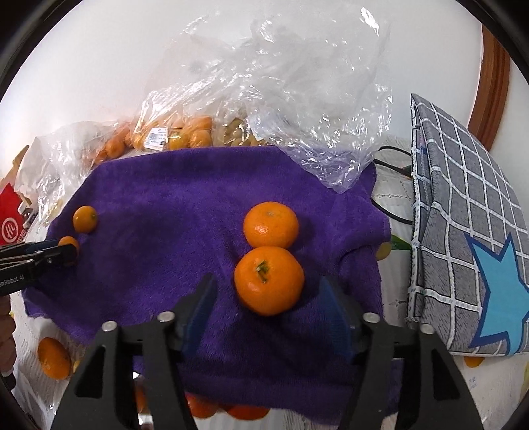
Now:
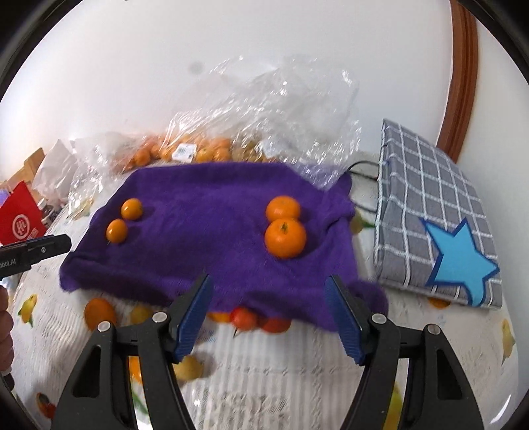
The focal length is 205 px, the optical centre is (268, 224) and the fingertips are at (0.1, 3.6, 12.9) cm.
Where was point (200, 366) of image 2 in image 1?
out of view
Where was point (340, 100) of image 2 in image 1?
[361, 52]
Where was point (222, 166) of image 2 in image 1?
[194, 153]
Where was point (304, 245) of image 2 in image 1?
[300, 294]
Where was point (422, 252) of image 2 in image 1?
[469, 293]
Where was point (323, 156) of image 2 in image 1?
[335, 137]
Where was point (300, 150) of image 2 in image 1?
[302, 129]
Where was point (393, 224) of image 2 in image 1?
[435, 246]
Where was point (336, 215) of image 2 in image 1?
[357, 237]
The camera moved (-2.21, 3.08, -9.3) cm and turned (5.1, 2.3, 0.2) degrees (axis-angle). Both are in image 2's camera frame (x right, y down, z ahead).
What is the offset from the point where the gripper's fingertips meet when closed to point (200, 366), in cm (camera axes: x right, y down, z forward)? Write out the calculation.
Match in image 1: out of view, so can't triangulate
Estimated depth ≈ 13.0 cm
Right of the camera ≈ -5.5 cm
Down from the camera ≈ 11.5 cm
From the fingertips = (right, down, depth) - fingertips = (-5.5, 11.5, 13.0) - (0.1, 3.6, 12.9) = (-5.6, 7.9, 0.1) cm
Is that point where the fingertips would close? no
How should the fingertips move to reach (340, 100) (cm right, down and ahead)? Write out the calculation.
Match in image 1: (361, 52)
Lens distortion: too large to triangulate
Estimated depth ≈ 21.4 cm
Right of the camera ≈ 9.2 cm
Down from the camera ≈ -15.9 cm
From the fingertips = (right, down, depth) - fingertips = (9.2, -15.9, 21.4) - (0.1, 3.6, 12.9) = (9.1, -19.5, 8.5) cm
Is that point where the fingertips would close? no
